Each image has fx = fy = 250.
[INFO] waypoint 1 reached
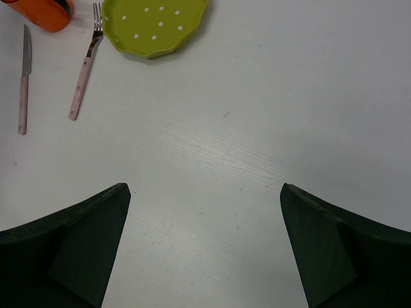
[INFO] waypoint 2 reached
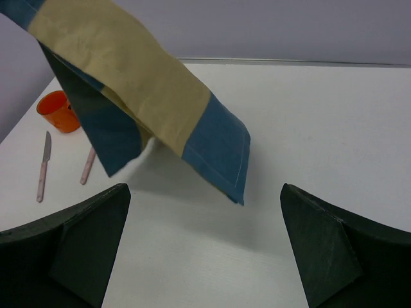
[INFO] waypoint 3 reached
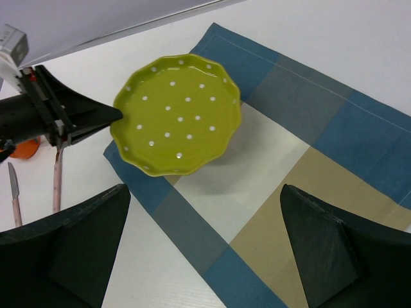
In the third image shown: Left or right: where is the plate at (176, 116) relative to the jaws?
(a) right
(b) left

b

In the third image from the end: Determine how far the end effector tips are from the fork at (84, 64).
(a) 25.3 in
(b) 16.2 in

b

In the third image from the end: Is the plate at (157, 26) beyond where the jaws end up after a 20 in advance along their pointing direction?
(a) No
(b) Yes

a

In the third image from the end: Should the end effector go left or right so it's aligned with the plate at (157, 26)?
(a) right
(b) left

b

